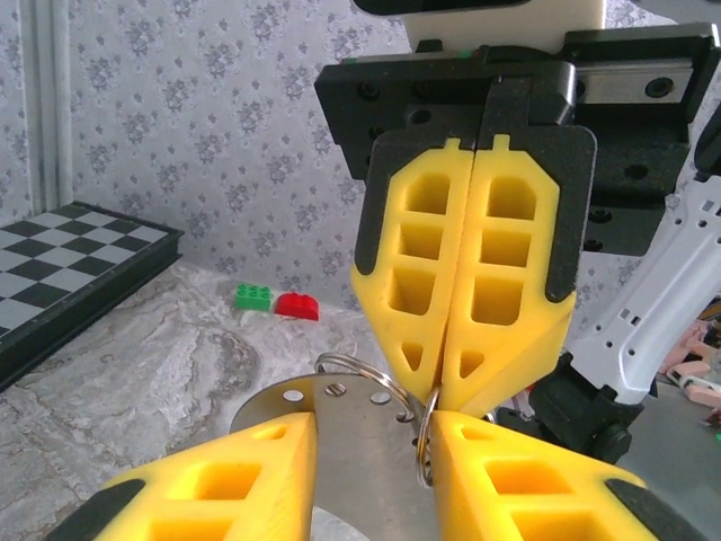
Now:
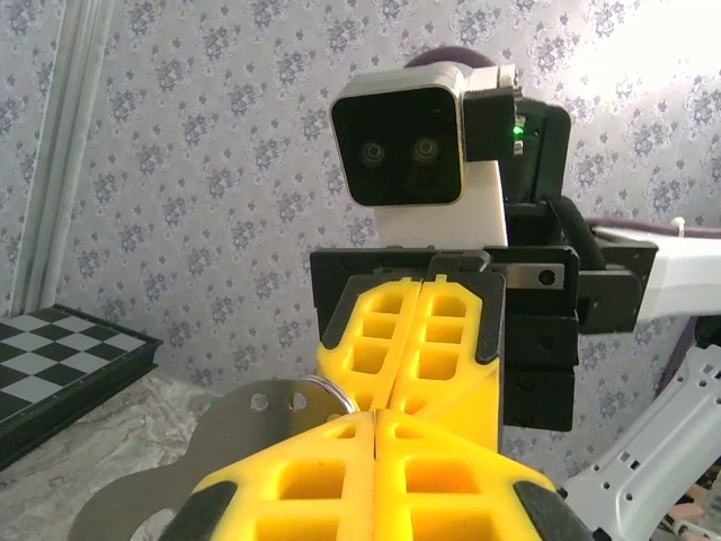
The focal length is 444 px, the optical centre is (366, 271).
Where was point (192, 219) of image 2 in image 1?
[195, 103]
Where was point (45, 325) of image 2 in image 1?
[68, 221]
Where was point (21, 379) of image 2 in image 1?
[56, 271]
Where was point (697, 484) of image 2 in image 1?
[706, 343]
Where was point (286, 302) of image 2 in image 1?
[301, 186]
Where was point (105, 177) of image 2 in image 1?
[97, 62]
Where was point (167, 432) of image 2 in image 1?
[199, 314]
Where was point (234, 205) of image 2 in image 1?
[238, 85]
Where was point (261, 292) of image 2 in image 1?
[275, 177]
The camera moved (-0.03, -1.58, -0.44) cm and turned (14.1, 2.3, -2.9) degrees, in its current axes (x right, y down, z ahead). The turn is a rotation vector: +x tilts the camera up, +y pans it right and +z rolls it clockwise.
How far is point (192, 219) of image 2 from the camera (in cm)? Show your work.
Match in image 1: (195, 103)
Lens distortion: small
Corrected for the turn = (195, 103) rotated by (-14.1, -2.3, 2.9) degrees = (191, 210)
Disparity in y = 210 - 219 = -9 px, too small to triangulate
Depth: about 69.7 cm
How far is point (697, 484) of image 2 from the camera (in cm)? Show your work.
Match in image 1: (706, 343)
Lens distortion: small
Corrected for the turn = (706, 343) rotated by (-14.1, -2.3, 2.9) degrees = (696, 476)
Disparity in y = 476 - 484 = -8 px, too small to triangulate
Depth: about 75.1 cm
